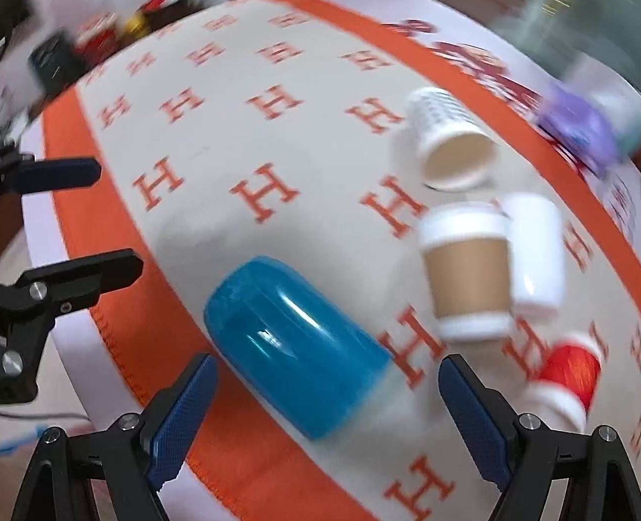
Input: Depth estimate for the surface at (208, 150), please. (Unit: inches) Number only.
Output: 11.0
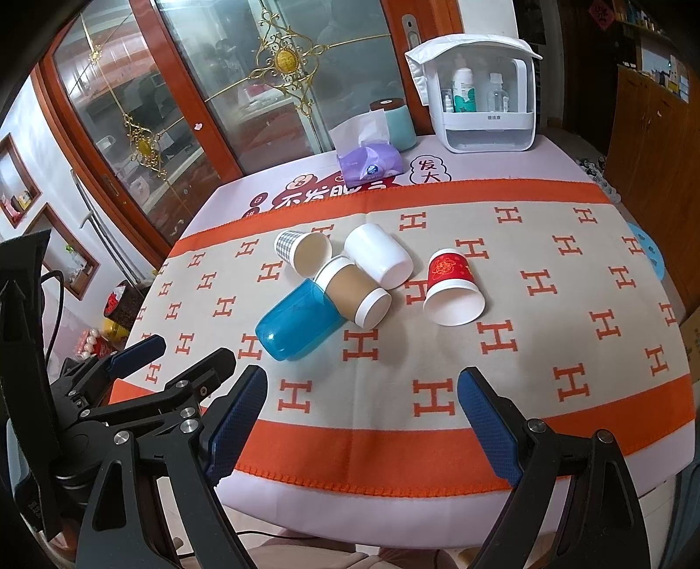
Input: Depth estimate for the surface at (551, 383), please. (Unit: inches) Number only.
Output: 9.9
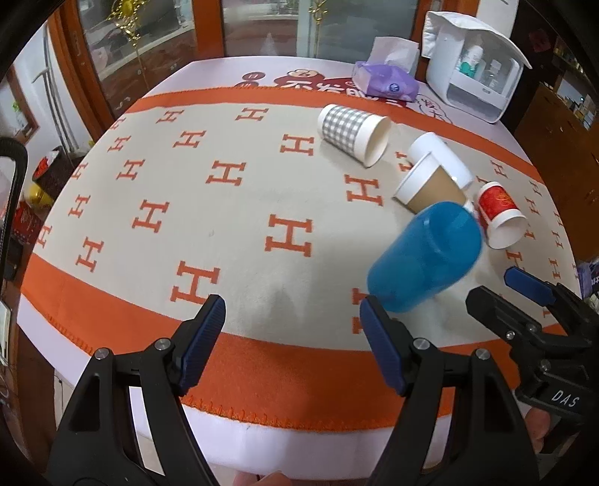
Input: Depth estimate for the surface at (167, 255), please. (Unit: inches) Number only.
Output: 8.8
